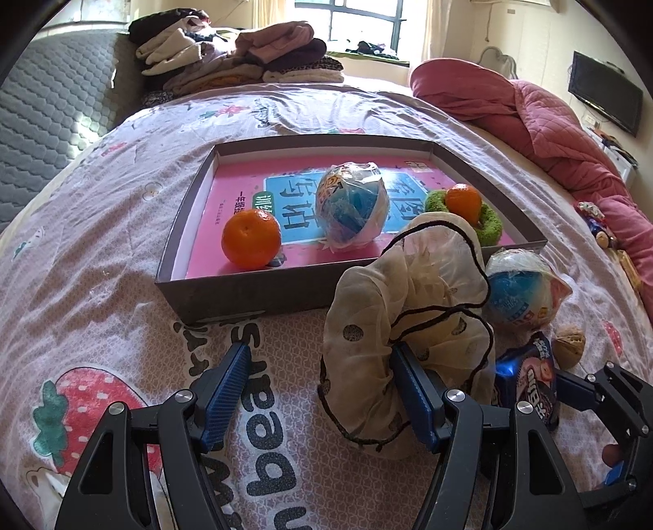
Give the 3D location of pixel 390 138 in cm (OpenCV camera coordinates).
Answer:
(9.3, -19.4, 29.7)

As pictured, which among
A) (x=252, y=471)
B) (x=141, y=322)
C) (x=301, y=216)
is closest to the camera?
(x=252, y=471)

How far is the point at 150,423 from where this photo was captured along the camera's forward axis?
6.1 cm

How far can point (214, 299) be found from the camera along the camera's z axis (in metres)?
0.127

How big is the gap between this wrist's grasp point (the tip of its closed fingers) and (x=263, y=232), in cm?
7.4

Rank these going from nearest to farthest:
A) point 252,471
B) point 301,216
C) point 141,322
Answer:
point 252,471
point 141,322
point 301,216

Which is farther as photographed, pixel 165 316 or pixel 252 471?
pixel 165 316

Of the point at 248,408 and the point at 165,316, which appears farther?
the point at 165,316

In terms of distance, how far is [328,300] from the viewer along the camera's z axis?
14.5 cm

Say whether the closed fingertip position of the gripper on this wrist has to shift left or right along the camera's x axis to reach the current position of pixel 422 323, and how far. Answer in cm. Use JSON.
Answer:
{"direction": "right", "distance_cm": 4.3}

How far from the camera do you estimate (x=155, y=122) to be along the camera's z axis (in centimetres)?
43.4

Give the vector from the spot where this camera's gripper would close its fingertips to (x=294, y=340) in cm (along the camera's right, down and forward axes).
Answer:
(-1.5, -0.2, 0.2)

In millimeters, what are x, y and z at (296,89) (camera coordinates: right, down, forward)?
(-80, -593, 617)

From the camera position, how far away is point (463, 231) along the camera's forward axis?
0.345ft

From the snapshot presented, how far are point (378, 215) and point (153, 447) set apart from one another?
178 millimetres

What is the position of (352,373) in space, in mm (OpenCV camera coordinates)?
(12, 37, 95)

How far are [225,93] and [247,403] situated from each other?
897mm

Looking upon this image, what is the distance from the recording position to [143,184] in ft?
0.770

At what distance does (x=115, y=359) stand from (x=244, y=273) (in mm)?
106

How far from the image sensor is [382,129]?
40.1 centimetres

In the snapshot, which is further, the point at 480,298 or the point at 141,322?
the point at 141,322

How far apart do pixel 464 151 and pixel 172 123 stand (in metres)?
0.617

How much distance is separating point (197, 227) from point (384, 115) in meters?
0.492

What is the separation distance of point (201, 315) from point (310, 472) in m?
0.103

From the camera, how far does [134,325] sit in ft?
0.428

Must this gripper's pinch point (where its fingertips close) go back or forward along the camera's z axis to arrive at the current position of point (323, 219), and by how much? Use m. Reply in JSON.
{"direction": "forward", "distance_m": 0.022}

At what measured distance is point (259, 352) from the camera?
0.414ft
